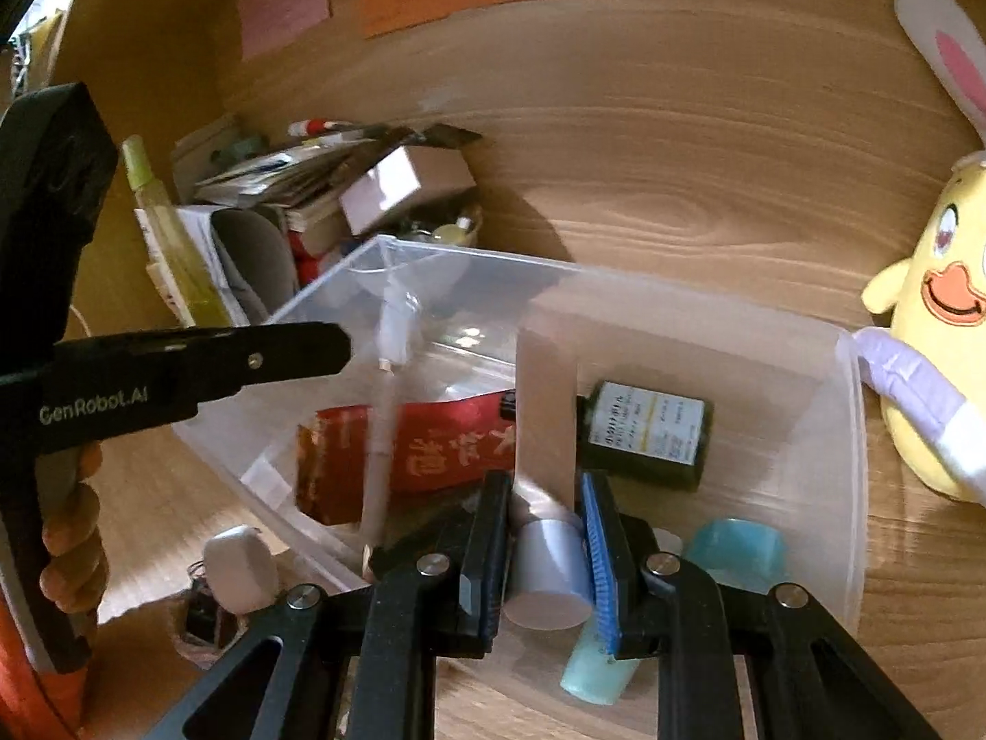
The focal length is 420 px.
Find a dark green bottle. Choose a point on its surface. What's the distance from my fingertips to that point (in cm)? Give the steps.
Where the fingertips would meet: pixel (544, 497), depth: about 12.9 cm
Dark green bottle: pixel (638, 433), depth: about 15.9 cm
Forward = object depth - fingertip depth = 15.9 - 12.9 = 3.0 cm
Right of the fingertips: about 3.6 cm
Down from the fingertips: about -1.6 cm
Total distance = sqrt(forward^2 + right^2 + down^2) = sqrt(3.0^2 + 3.6^2 + (-1.6)^2) = 5.0 cm
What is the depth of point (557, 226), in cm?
30.4
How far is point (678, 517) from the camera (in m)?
0.17
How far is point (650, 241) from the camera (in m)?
0.28
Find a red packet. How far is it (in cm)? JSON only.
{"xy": [447, 443], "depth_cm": 19.6}
